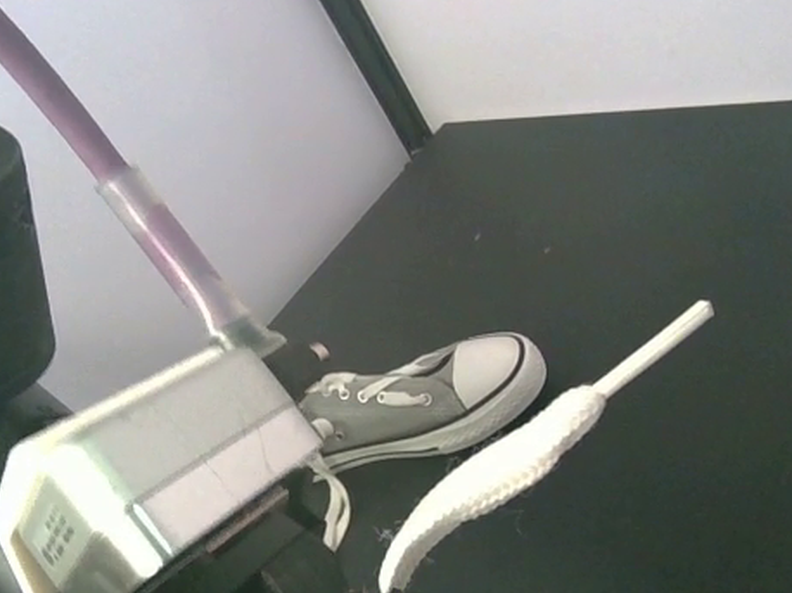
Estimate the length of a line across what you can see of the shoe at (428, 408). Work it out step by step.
True span ≈ 6.9 cm
Endpoints: (417, 361), (440, 453)
Span in the image = sqrt((440 - 417)^2 + (453 - 361)^2) = 95 px
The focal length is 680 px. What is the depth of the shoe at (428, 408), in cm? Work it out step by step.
Distance from the camera = focal length * true span / span in the image = 680 * 6.9 / 95 = 49.4 cm
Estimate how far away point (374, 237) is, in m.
0.748
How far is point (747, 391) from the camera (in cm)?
40.3
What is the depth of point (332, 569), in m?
0.167
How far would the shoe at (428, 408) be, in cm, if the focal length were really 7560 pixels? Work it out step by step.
Distance from the camera = focal length * true span / span in the image = 7560 * 6.9 / 95 = 549.1 cm
